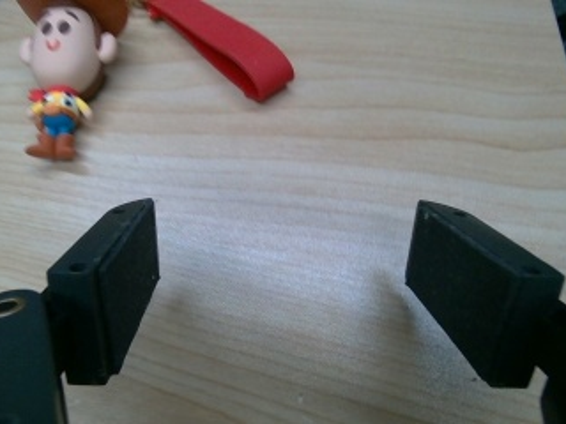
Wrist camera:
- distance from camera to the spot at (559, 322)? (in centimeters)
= 6.5
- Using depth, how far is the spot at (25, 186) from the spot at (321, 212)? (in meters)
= 0.100
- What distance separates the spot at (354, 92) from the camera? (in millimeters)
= 150
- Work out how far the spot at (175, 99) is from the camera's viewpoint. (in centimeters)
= 14.6
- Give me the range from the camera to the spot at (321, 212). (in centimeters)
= 12.4
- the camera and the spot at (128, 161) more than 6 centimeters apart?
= yes
